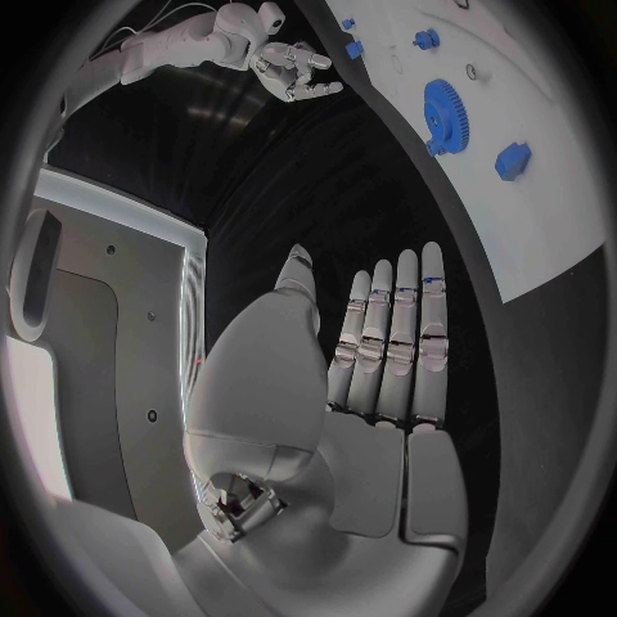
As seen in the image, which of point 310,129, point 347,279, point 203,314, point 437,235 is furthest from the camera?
point 203,314

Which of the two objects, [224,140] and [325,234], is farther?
[224,140]

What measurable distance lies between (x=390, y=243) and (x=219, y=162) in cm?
141.6

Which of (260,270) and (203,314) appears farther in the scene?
(203,314)

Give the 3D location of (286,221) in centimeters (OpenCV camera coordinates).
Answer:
(-13.1, -36.6, 85.2)

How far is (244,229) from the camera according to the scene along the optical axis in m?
1.114

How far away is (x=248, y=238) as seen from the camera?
106.5 centimetres

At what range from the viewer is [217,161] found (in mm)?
1104

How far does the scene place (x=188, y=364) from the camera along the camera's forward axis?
1256 millimetres

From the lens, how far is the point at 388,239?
0.531 metres

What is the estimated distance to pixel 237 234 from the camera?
117.8 centimetres

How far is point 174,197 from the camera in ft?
3.899

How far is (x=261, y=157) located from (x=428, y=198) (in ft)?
3.998

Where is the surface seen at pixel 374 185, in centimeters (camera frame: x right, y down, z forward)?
(24.0, -37.8, 57.4)

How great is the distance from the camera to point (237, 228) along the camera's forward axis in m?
1.194

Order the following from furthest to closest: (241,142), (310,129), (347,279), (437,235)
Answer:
(241,142), (310,129), (347,279), (437,235)

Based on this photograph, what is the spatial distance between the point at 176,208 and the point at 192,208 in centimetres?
16.2

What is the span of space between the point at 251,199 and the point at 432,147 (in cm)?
123.0

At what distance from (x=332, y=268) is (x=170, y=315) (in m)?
1.440

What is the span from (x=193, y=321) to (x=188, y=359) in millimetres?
273

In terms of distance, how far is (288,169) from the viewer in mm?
905

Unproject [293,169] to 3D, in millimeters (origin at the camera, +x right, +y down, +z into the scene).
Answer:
(-101, -647, 875)

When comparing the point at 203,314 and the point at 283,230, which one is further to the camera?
the point at 203,314
